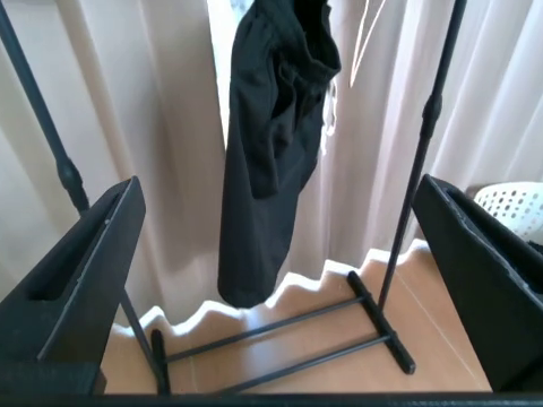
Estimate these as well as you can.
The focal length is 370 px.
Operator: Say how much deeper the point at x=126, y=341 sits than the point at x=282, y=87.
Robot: 0.74 m.
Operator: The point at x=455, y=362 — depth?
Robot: 1.22 m.
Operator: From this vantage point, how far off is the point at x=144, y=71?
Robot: 0.78 m.
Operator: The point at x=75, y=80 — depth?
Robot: 0.74 m.
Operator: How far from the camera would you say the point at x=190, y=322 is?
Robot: 1.35 m.
